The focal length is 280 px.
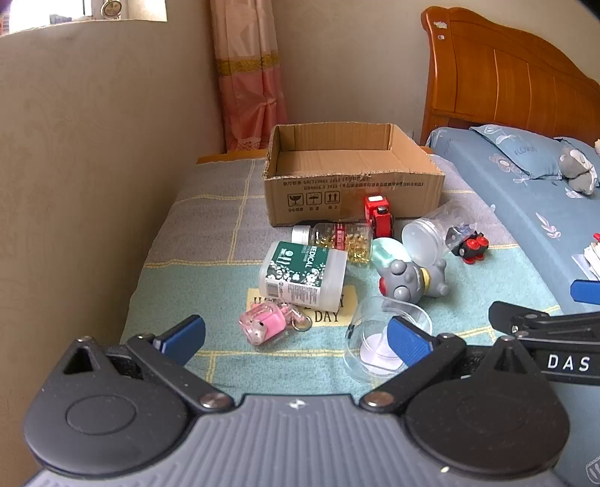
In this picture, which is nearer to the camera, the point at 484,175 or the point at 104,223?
the point at 104,223

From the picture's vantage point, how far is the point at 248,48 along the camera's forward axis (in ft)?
2.417

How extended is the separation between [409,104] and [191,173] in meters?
1.177

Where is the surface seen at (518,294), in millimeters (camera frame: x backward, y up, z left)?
(-278, -56, -290)

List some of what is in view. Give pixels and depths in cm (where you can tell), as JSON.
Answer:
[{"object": "capsule bottle", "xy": [337, 240], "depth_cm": 31.0}, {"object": "pink keychain toy", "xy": [266, 322], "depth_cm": 25.7}, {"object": "clear lidded jar", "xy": [427, 236]}, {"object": "empty cardboard box", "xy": [352, 191], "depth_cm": 35.6}, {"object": "red toy truck", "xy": [379, 214], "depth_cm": 33.1}, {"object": "grey elephant toy", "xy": [408, 279], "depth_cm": 26.1}]

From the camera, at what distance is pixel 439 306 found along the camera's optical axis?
0.922 ft

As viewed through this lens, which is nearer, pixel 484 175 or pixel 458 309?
pixel 458 309

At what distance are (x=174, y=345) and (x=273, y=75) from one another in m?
1.032

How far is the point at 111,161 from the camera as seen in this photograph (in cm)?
34.5

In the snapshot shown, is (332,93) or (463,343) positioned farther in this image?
(332,93)

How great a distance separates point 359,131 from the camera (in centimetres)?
53.3

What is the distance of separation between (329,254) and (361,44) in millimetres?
1210

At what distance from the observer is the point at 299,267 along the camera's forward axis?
10.84 inches

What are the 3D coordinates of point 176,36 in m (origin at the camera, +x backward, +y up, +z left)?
(-0.500, 0.547, 0.306)

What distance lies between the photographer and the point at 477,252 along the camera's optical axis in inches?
12.41

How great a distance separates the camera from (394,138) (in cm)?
52.4

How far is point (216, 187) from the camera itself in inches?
18.87

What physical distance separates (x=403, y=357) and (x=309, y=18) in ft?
4.388
